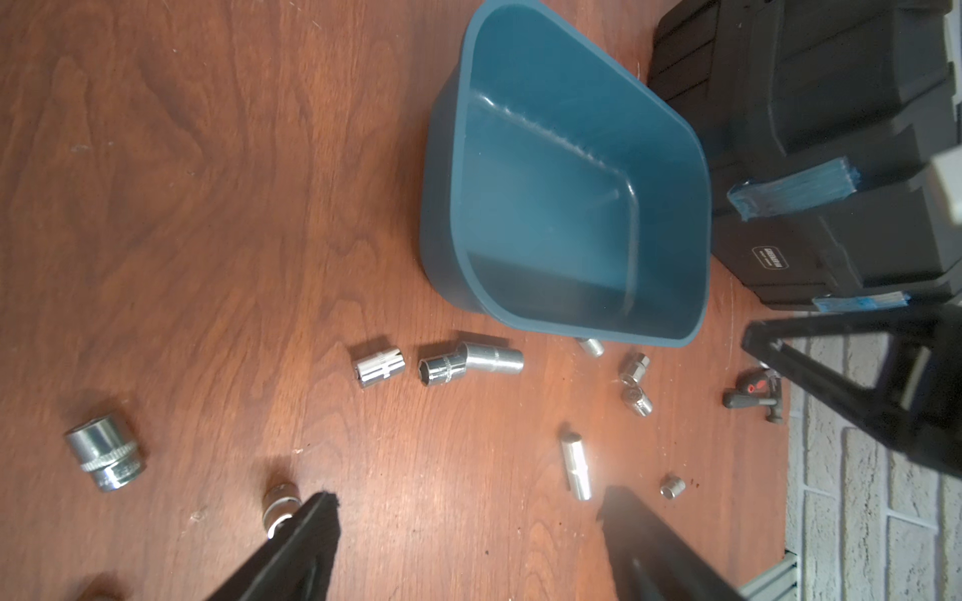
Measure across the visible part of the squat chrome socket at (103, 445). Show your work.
True size ≈ 2.7 cm
Edge pixels: (91, 421), (124, 485)
Apparent size = √((124 - 91)² + (485 - 421)²) = 72 px
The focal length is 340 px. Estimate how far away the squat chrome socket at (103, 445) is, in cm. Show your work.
Distance = focal length · true size / apparent size = 340 · 2.7 / 72 = 12.8 cm
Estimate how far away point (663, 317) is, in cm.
29.0
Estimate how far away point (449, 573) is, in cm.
22.2
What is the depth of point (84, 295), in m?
0.135
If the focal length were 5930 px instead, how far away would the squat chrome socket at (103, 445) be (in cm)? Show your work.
Distance = focal length · true size / apparent size = 5930 · 2.7 / 72 = 222.4 cm
